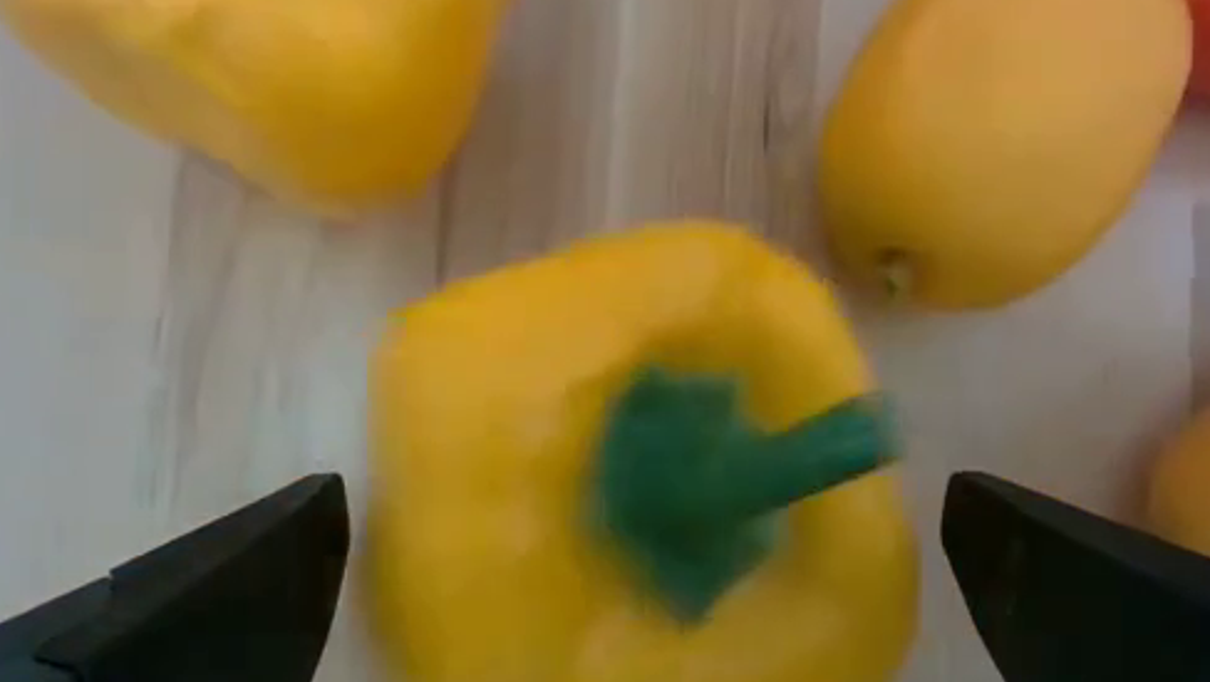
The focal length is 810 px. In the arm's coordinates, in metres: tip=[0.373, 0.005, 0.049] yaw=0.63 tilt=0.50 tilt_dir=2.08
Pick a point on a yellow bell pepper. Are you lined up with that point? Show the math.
Yellow bell pepper: pixel (640, 517)
Going straight down, the gripper lands at: (647, 515)
Error right in the picture ~ -0.003 m
Error up in the picture ~ 0.001 m
Picture right, in the arm's axes = (cos(yaw), sin(yaw)) = (cos(0.63), sin(0.63)) = (0.808, 0.589)
Picture up, in the arm's axes = (-sin(yaw), cos(yaw)) = (-0.589, 0.808)
Move = error right * picture right + error up * picture up = -0.003 * (0.808, 0.589) + 0.001 * (-0.589, 0.808) = (-0.003, -0.001) m
Goal = tip + move = (0.373, 0.005) + (-0.003, -0.001) = (0.370, 0.004) m
Length of the move = sqrt((-0.003)**2 + (-0.001)**2) = 0.003 m
Lined up (within 0.02 m)? 0.003 < 0.02, so yes
